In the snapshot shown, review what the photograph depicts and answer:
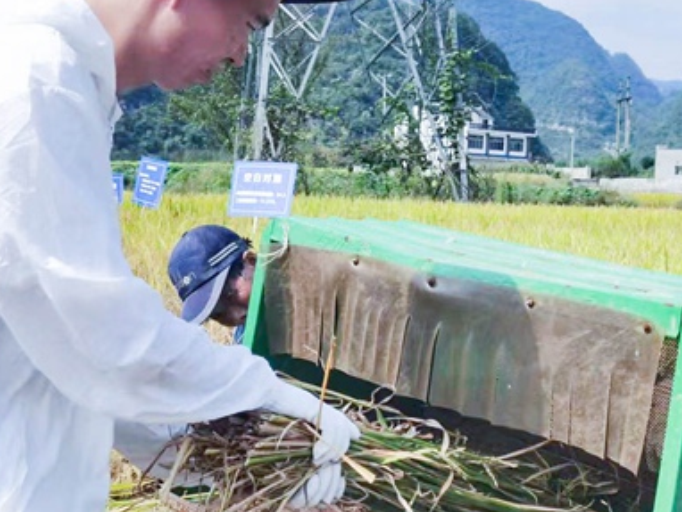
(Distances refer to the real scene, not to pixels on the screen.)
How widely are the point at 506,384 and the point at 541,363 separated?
0.31ft

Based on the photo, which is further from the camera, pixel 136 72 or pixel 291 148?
pixel 291 148

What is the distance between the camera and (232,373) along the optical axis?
1.26 m

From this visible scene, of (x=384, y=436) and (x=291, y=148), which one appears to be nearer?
(x=384, y=436)

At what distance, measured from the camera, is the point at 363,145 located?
1865cm

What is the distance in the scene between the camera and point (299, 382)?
6.88 ft

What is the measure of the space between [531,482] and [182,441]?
0.68m

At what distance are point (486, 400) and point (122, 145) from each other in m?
38.1

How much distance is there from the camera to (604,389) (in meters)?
1.59

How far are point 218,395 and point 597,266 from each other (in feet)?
3.15

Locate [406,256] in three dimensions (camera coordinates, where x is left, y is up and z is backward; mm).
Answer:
(-123, -1, -1886)

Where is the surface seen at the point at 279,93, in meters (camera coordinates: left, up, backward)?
(1.02, 2.71, -17.17)

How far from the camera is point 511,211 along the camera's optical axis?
11424 mm

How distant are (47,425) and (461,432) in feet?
3.36

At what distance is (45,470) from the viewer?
1216 millimetres

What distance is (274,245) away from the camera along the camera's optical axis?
2.16 meters

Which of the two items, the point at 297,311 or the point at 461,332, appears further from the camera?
the point at 297,311

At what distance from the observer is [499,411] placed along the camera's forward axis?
1.78 meters

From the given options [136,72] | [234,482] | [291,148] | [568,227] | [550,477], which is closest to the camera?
[136,72]

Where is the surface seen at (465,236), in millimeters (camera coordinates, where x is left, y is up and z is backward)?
(-290, 45, -2339)

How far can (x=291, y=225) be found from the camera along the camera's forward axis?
2129 mm

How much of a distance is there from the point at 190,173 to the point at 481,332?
1890cm

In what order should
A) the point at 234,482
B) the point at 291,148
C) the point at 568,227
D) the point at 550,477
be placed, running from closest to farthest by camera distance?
the point at 234,482, the point at 550,477, the point at 568,227, the point at 291,148
